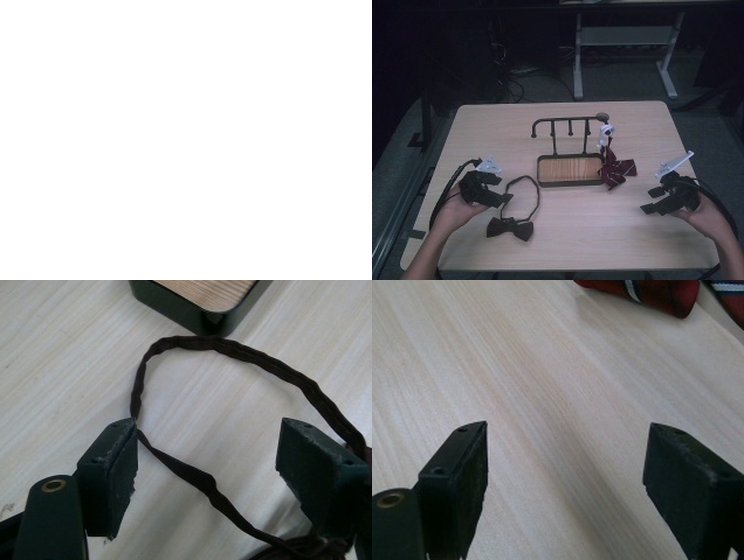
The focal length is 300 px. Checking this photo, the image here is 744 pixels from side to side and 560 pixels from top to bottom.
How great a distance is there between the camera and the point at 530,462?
0.157 m

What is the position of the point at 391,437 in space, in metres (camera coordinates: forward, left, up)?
(0.169, 0.099, -0.011)

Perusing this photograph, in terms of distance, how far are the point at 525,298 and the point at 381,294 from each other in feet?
0.340

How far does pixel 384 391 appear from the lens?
0.579 feet

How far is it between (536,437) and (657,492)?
0.077 metres

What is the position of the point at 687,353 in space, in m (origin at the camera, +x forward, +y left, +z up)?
(0.162, -0.069, 0.036)

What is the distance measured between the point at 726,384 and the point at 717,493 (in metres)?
0.105

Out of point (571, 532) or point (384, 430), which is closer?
point (571, 532)

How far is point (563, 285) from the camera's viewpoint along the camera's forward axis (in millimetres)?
180

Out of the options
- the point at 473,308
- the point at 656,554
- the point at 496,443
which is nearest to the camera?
the point at 656,554

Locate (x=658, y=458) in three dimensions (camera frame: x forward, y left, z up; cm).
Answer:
(9.7, -3.2, -1.2)

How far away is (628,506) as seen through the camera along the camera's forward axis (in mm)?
147

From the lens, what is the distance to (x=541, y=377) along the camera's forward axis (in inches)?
6.60

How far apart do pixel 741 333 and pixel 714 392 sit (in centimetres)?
3.6

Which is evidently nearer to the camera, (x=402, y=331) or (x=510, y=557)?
(x=510, y=557)

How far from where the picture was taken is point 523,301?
18.1 cm

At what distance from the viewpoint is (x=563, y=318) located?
175mm

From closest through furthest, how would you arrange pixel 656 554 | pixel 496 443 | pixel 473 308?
pixel 656 554 → pixel 496 443 → pixel 473 308

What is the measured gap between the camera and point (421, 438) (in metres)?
0.166

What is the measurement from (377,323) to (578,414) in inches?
5.83

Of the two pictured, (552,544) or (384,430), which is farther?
(384,430)

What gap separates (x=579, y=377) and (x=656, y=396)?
41 mm

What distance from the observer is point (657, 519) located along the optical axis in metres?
0.144
